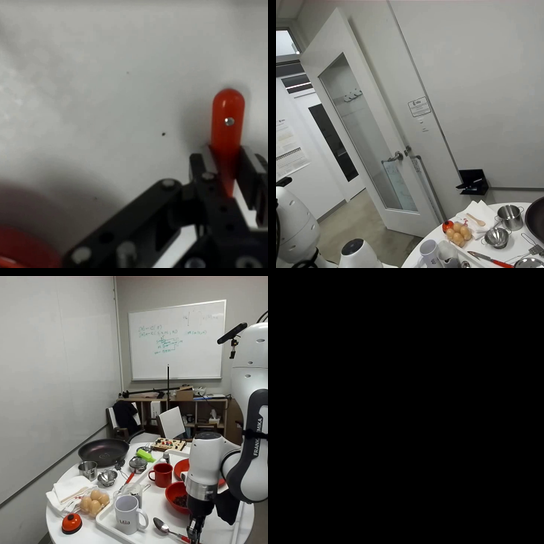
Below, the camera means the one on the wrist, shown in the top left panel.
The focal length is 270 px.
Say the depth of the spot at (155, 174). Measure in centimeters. 18.6 centimeters
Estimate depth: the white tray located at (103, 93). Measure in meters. 0.165 meters
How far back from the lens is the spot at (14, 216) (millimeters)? 196 millimeters
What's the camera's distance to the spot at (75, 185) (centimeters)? 18.8 centimeters
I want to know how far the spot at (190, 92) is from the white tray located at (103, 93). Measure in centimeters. 5.3 centimeters
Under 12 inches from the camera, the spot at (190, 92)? Yes
